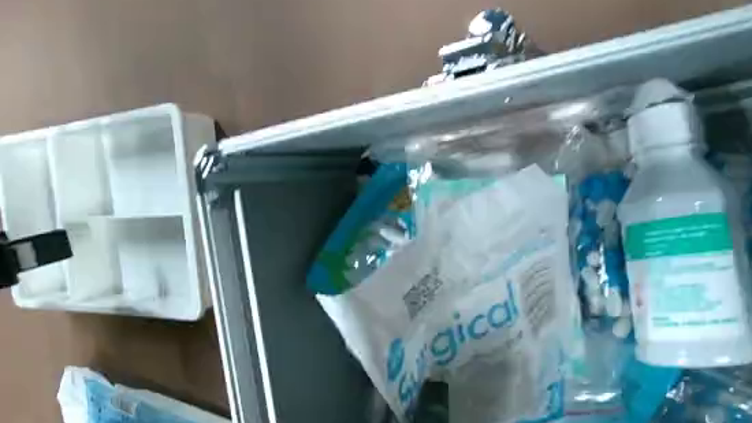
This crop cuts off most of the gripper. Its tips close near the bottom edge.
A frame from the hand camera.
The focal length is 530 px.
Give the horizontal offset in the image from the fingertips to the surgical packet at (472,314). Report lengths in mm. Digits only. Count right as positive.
18
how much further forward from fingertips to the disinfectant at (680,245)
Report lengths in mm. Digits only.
40
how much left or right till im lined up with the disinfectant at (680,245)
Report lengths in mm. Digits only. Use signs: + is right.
95
